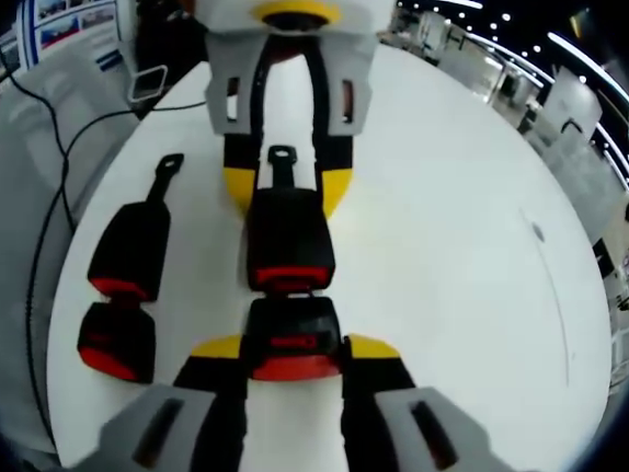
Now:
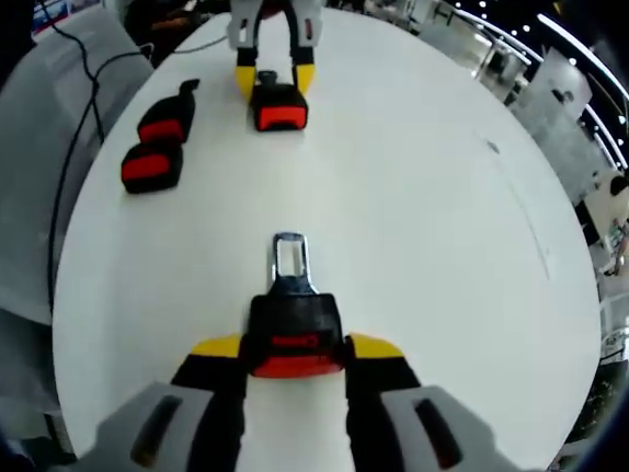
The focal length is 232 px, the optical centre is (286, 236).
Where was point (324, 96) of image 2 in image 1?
[353, 197]
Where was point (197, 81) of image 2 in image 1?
[181, 158]
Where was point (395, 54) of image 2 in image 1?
[426, 98]
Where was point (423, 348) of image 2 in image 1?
out of view
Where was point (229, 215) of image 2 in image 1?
hidden
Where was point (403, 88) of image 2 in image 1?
[446, 159]
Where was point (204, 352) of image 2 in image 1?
on the gripper
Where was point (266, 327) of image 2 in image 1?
on the gripper
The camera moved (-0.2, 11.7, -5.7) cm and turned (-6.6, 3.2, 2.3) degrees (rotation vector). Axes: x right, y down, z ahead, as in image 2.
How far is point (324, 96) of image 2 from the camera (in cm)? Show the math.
In image 1: (353, 197)
Lens distortion: too large to triangulate
Estimated depth ≈ 25.2 cm
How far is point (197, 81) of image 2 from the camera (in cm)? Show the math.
In image 1: (181, 158)
Lens distortion: too large to triangulate
Estimated depth ≈ 24.4 cm
